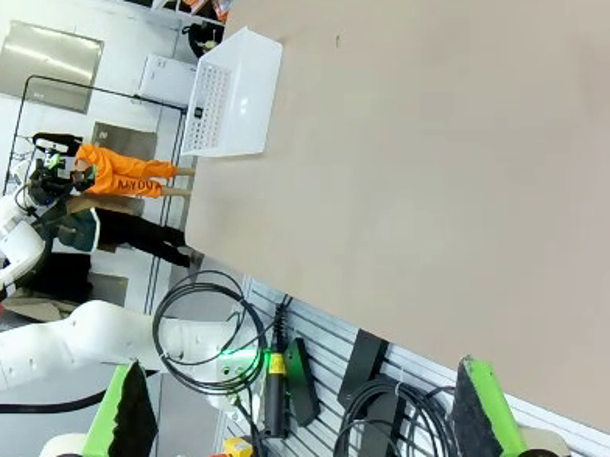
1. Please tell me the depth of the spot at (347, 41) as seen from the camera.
about 71.8 cm
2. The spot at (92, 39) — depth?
about 397.5 cm
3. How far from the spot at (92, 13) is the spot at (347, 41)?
about 390.3 cm
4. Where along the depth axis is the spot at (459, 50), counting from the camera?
about 51.7 cm
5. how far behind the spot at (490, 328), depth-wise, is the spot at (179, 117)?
about 393.0 cm
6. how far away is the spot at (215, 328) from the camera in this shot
about 111.9 cm
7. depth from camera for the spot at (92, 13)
about 393.5 cm
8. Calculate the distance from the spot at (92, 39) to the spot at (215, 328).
about 360.8 cm
